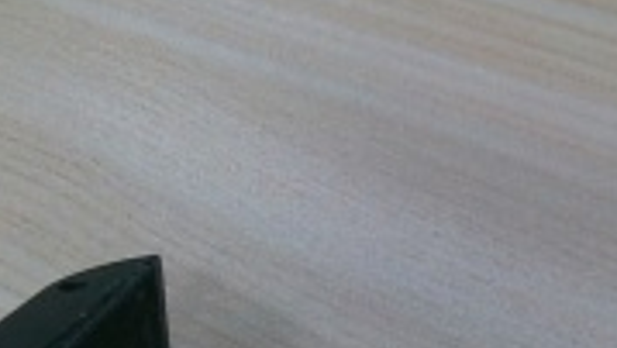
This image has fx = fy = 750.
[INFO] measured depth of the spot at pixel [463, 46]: 5.0 inches
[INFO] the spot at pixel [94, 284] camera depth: 3.1 inches
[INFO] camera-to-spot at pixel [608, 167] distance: 4.4 inches
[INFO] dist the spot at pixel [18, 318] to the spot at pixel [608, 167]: 3.3 inches
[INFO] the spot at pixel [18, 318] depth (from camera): 2.9 inches
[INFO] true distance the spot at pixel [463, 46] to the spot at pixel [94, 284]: 3.0 inches
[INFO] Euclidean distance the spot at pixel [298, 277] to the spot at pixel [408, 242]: 0.7 inches
